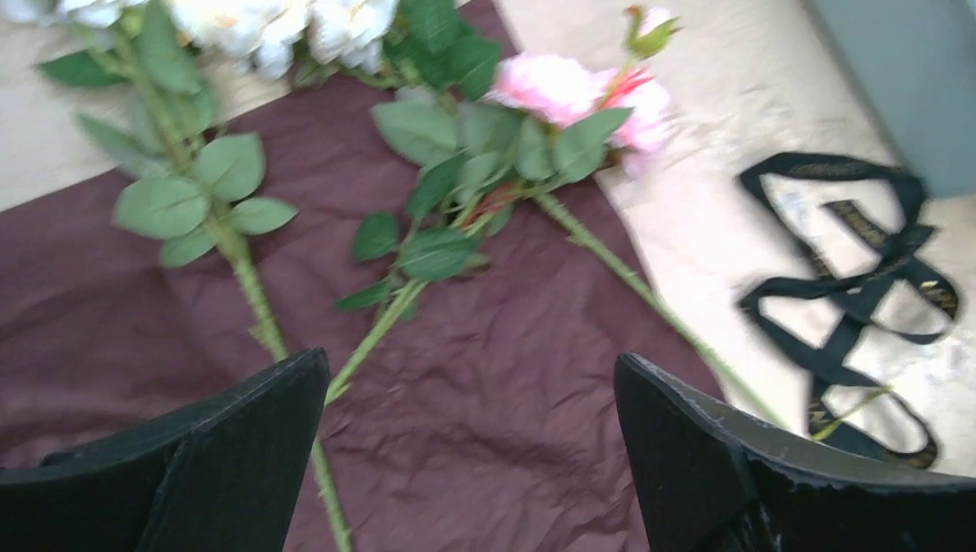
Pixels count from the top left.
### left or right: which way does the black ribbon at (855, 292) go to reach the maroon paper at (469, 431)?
left

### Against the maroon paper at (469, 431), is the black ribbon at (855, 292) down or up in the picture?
up

